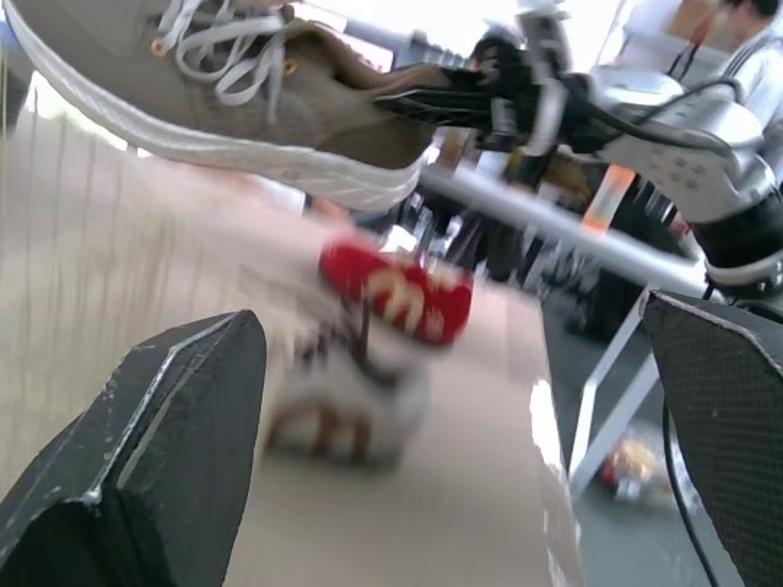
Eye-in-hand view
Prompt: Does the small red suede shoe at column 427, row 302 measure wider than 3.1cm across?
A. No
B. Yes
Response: B

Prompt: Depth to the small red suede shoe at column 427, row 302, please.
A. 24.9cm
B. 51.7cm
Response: B

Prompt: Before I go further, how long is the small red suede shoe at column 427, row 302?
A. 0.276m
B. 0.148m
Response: B

